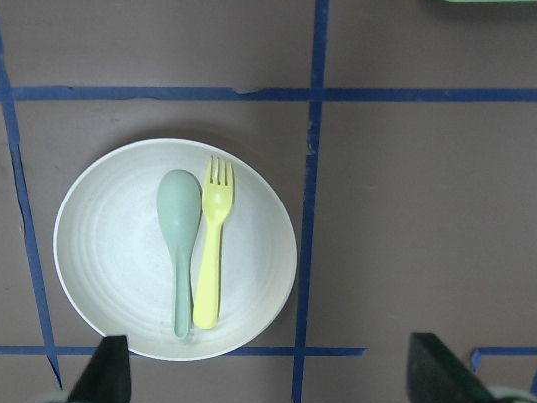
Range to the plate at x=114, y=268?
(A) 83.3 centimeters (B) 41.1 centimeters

(B)

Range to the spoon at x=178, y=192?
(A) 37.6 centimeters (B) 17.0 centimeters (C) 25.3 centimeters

(A)

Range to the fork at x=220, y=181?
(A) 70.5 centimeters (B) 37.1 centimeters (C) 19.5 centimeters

(B)

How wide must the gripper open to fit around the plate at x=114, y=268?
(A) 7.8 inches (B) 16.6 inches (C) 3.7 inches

(A)

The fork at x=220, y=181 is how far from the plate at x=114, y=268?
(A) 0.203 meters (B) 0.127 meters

(B)

